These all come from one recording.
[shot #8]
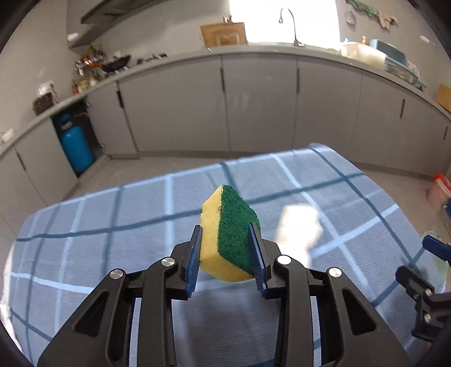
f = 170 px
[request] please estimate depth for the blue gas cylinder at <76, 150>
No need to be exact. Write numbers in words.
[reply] one hundred sixteen centimetres
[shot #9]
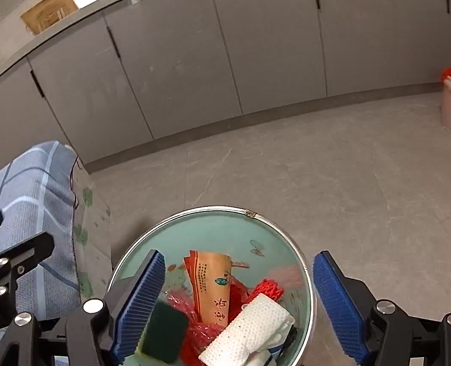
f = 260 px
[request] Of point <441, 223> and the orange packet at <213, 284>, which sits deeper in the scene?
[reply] point <441, 223>
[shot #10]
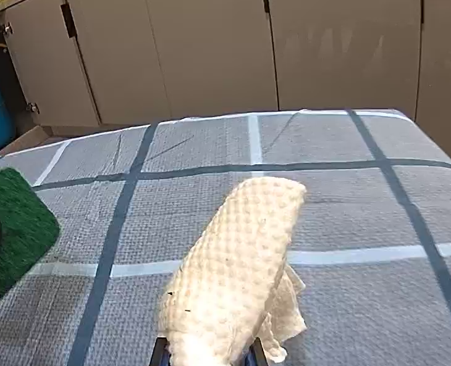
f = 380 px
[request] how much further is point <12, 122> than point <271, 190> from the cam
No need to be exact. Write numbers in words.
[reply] one hundred sixty-six centimetres
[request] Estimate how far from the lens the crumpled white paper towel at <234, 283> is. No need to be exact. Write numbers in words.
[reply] eleven centimetres
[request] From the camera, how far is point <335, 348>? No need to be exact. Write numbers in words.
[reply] seventeen centimetres
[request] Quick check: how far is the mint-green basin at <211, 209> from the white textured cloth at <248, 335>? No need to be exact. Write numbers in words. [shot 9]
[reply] fourteen centimetres
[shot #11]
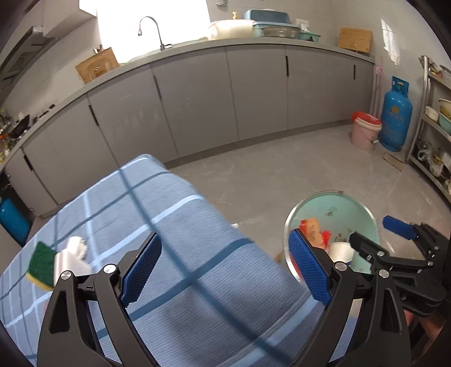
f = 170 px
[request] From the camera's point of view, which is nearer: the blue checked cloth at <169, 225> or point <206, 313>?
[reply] point <206, 313>
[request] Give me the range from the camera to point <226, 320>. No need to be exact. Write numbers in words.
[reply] thirteen centimetres
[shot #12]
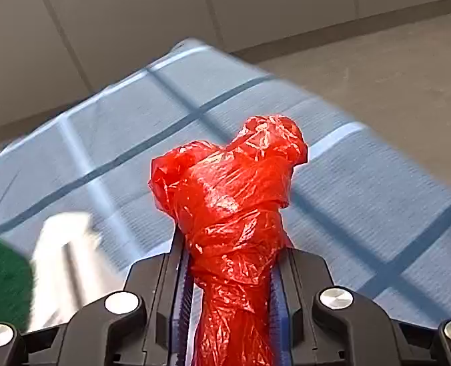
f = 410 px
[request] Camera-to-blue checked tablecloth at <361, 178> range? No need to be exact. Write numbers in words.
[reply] twenty-six centimetres
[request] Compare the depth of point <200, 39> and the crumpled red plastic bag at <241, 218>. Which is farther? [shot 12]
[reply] point <200, 39>
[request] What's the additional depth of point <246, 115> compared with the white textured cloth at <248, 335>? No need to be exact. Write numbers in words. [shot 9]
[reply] ninety-two centimetres
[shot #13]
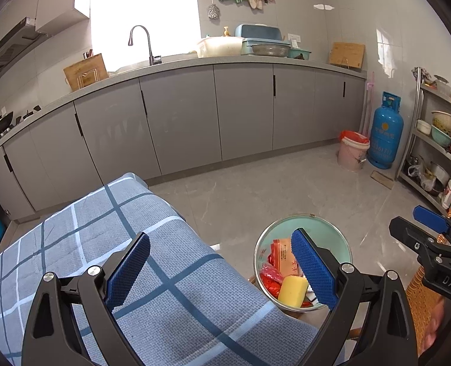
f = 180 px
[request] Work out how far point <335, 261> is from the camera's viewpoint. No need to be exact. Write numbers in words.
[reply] seven centimetres
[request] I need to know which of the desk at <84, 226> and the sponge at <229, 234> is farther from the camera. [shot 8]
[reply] the desk
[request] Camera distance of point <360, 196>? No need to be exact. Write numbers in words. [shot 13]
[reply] ninety-nine centimetres
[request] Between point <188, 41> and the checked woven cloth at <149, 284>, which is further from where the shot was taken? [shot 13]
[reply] point <188, 41>
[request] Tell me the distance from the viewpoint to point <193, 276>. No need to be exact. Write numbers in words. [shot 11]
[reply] seventeen centimetres
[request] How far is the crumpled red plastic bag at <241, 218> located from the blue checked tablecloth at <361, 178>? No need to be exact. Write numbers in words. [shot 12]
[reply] eighteen centimetres
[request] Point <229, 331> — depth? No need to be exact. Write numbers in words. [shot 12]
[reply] nine centimetres
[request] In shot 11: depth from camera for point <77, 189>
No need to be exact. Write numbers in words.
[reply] one hundred one centimetres
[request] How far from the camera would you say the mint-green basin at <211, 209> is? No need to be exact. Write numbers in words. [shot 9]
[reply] twenty-nine centimetres
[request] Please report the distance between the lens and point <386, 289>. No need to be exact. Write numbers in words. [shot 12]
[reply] twenty-one centimetres
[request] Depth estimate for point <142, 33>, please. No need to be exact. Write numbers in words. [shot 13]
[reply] ninety-nine centimetres
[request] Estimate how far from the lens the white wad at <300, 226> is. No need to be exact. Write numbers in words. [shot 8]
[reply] twenty centimetres
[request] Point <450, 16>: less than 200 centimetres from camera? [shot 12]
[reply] yes
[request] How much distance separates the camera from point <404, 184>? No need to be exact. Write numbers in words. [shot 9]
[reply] seventy-four centimetres
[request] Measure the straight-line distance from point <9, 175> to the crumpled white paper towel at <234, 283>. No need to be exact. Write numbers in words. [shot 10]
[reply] fifteen centimetres
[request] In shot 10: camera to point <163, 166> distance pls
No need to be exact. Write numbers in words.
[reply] thirty-three centimetres
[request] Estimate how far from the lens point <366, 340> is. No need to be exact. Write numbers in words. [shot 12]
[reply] seven centimetres
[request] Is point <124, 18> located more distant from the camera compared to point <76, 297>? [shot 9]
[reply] yes
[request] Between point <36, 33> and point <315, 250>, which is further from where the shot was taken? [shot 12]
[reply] point <36, 33>
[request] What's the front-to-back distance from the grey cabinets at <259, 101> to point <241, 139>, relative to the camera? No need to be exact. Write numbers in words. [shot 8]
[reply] twenty centimetres
